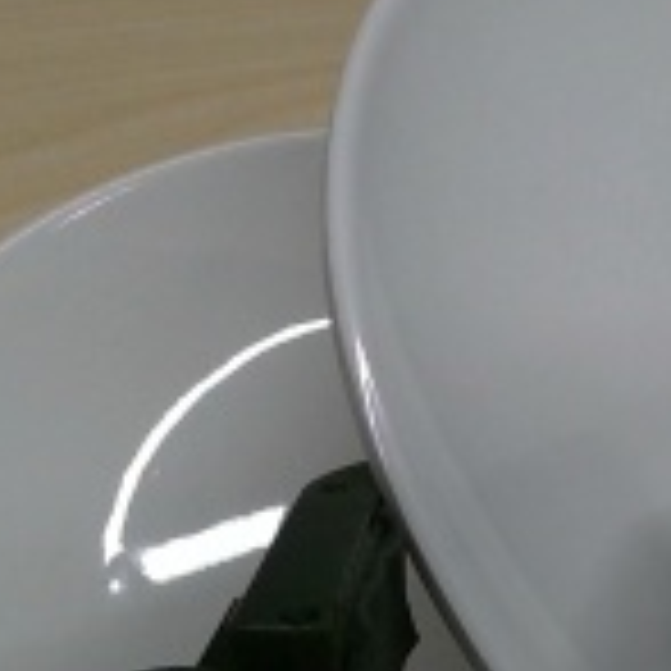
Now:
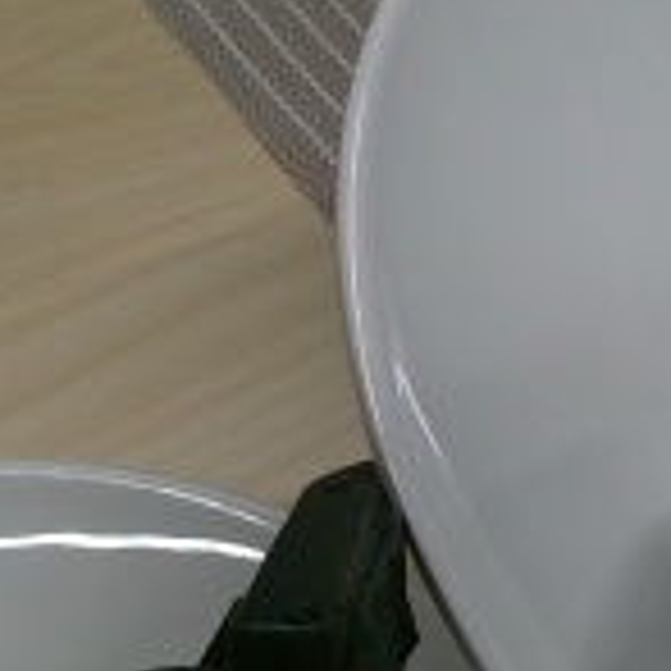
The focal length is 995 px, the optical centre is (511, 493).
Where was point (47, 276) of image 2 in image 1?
hidden
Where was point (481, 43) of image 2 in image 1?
out of view
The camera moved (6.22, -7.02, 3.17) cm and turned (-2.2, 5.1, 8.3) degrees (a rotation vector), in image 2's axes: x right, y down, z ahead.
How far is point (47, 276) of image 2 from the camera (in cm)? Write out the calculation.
In image 1: hidden, so can't triangulate
Estimated depth ≈ 21.3 cm
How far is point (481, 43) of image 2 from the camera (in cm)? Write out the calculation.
In image 1: out of view, so can't triangulate
Estimated depth ≈ 11.3 cm
